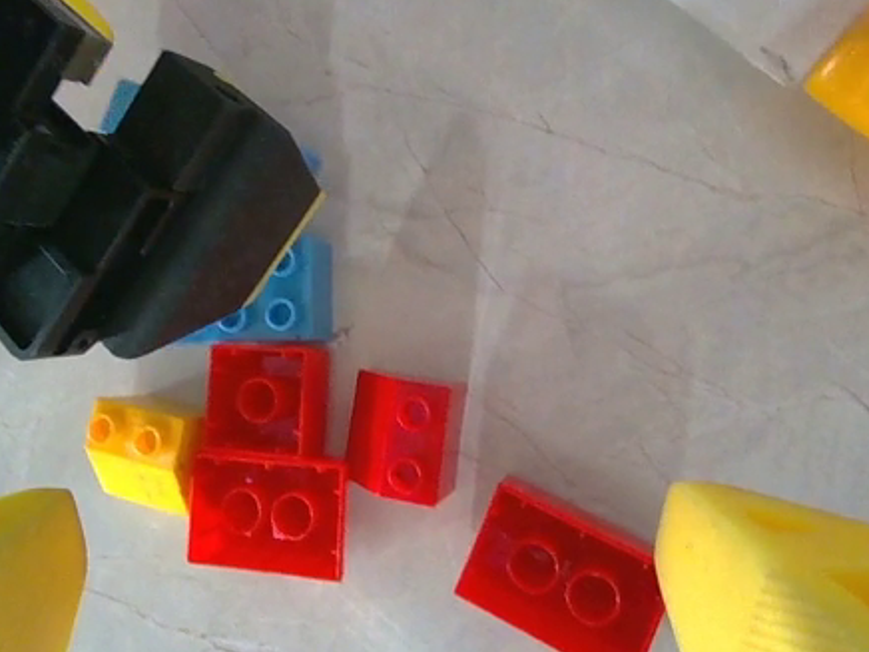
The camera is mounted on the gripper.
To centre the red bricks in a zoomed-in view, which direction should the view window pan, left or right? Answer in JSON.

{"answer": "left"}

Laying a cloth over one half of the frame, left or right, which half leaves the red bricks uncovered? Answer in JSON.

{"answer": "right"}

